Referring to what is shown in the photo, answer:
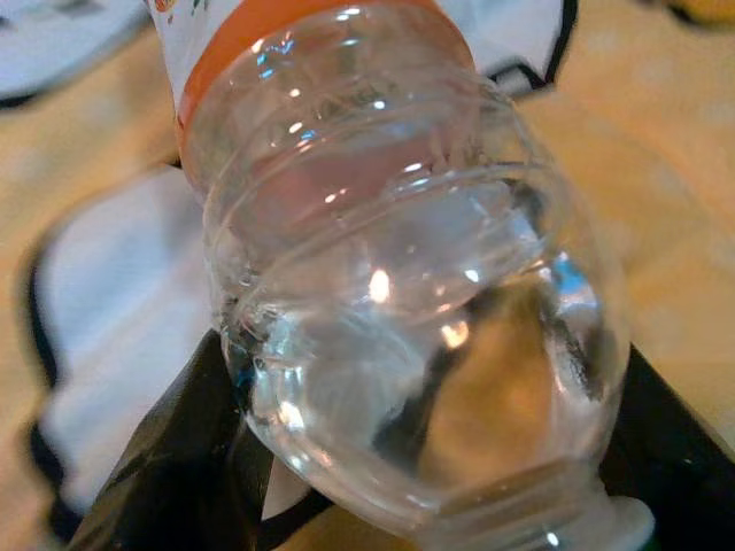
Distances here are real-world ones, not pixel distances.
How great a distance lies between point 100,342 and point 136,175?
0.156ft

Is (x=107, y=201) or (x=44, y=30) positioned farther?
(x=44, y=30)

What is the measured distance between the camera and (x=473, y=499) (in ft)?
0.204

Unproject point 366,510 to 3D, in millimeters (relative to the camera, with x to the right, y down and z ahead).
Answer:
(0, 33, 65)

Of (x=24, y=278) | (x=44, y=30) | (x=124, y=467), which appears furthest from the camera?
(x=44, y=30)

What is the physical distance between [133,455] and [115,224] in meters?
0.074

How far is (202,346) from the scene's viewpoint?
0.079 m

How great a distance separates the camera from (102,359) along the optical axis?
101 millimetres

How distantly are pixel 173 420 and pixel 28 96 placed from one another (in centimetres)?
13.6

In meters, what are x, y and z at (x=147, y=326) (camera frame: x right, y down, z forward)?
(-0.049, 0.012, 0.104)

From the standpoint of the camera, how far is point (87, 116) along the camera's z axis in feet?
0.459

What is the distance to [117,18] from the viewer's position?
162mm

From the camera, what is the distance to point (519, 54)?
0.143 metres

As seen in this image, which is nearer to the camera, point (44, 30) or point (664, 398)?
point (664, 398)

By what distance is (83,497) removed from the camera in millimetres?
86

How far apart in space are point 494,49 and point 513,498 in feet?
0.427

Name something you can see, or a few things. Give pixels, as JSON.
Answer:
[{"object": "bottle", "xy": [402, 288]}]

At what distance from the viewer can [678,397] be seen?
2.62 inches
